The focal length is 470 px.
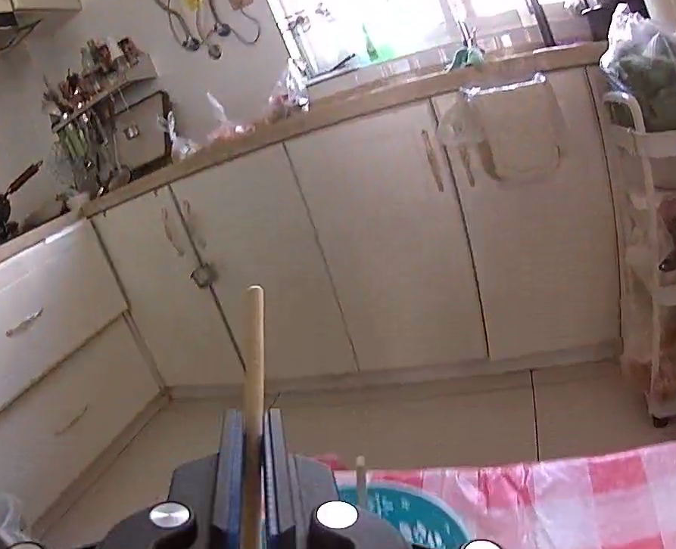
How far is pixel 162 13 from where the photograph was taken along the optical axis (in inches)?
59.52

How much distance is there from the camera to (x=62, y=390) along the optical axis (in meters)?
1.139

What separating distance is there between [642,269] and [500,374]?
0.522 m

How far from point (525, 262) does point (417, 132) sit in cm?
38.6

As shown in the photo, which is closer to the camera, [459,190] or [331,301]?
[459,190]

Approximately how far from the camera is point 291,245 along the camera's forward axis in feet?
3.949

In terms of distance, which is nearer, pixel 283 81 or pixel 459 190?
pixel 459 190

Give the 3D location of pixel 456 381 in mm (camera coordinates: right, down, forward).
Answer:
(338, 289, 1249)

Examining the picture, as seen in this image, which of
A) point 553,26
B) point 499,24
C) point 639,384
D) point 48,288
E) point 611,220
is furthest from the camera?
point 499,24

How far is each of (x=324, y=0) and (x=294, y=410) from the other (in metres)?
1.403

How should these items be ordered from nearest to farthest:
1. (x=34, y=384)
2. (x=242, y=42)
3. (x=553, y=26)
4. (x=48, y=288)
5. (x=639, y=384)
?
(x=639, y=384), (x=34, y=384), (x=48, y=288), (x=553, y=26), (x=242, y=42)

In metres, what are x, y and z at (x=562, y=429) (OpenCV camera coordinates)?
(0.539, 0.341, 0.956)

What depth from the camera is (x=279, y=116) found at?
1.369m

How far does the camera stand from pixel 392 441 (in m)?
1.108

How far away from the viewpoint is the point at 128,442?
4.471 ft

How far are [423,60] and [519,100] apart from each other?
30.60 inches

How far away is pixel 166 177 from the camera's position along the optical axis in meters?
1.216

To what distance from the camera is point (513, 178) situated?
881 mm

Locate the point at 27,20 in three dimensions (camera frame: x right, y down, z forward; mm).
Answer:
(-1099, -1003, 1272)

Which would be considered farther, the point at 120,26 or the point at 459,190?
the point at 120,26

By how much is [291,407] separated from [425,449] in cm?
46.9

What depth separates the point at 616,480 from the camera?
33.4cm

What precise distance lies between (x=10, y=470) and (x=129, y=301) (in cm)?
68.9
